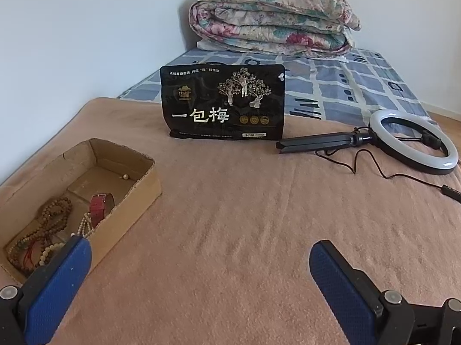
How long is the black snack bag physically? 236 mm
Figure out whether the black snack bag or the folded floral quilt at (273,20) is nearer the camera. The black snack bag
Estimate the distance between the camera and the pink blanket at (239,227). 349 mm
